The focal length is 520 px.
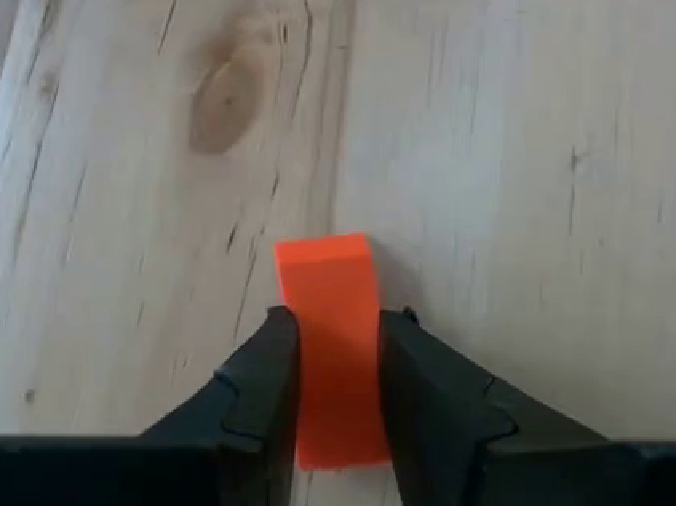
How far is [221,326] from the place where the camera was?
122 millimetres

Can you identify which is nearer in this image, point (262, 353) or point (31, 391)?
point (262, 353)

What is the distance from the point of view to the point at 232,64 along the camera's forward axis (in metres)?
0.133

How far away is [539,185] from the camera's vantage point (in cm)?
12.2

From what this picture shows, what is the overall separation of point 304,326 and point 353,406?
0.017 meters

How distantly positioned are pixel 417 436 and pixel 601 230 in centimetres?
6.9

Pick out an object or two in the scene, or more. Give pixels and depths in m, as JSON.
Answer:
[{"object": "small red eraser", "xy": [326, 297], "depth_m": 0.098}]

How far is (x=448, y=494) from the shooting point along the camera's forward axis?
7.3cm

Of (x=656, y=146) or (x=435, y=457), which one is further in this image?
(x=656, y=146)

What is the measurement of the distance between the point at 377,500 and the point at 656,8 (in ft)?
0.429

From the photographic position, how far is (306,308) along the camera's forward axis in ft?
0.319

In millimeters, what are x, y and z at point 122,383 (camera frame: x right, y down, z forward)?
(-52, 32, 122)

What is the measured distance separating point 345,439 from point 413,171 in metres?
0.063

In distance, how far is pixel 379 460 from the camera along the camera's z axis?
0.096 metres

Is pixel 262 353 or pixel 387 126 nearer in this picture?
pixel 262 353

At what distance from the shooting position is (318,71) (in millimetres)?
131

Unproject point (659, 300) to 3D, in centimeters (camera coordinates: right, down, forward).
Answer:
(7.0, 1.0, 11.7)

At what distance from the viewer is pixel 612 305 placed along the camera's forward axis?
0.387 ft
